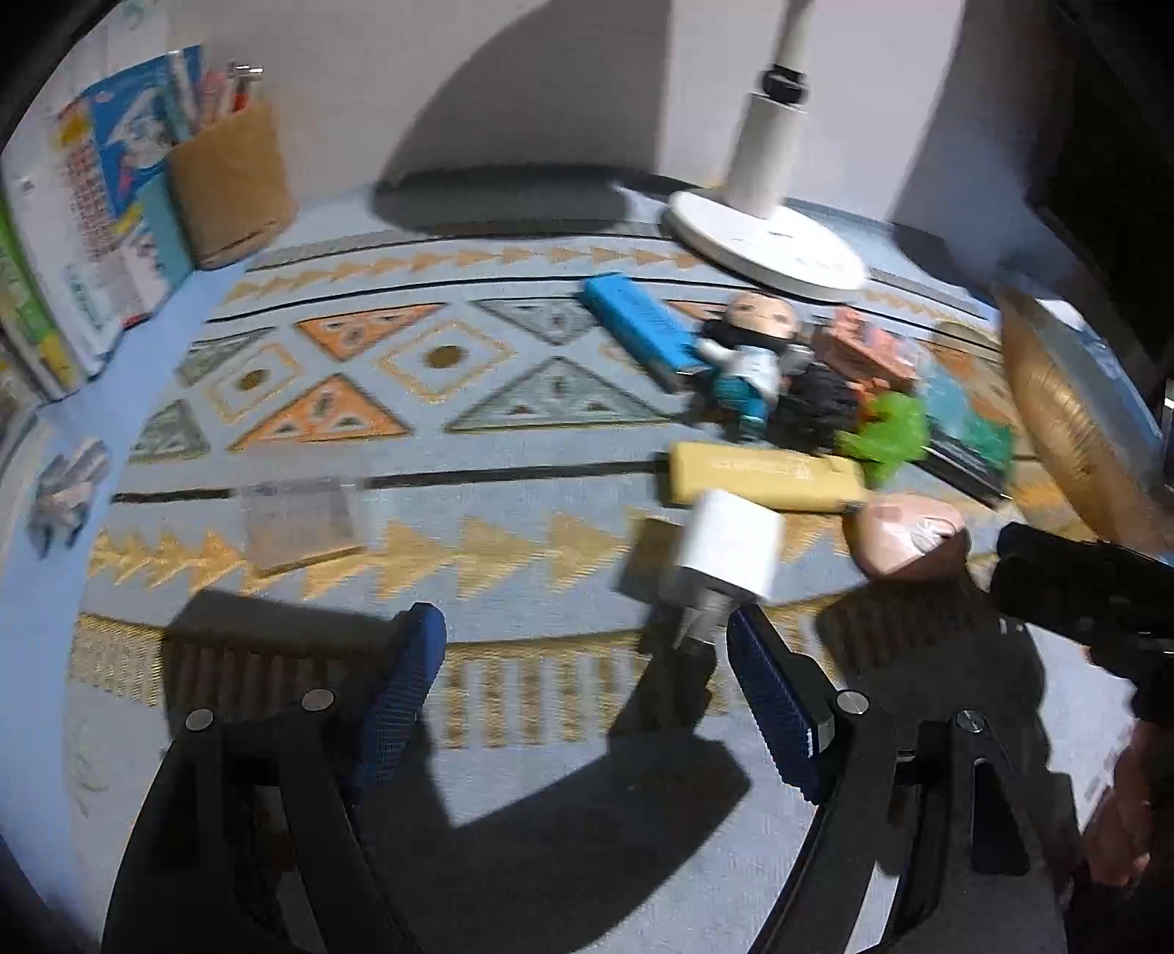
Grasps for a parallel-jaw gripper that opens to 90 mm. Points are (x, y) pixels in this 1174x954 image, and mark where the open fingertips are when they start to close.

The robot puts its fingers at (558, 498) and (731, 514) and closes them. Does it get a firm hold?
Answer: No

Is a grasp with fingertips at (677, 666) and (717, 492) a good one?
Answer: Yes

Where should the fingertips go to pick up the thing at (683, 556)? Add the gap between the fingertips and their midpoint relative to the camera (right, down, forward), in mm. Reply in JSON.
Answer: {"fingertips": [[634, 543], [780, 602]], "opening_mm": 50, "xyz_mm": [39, 26, 131]}

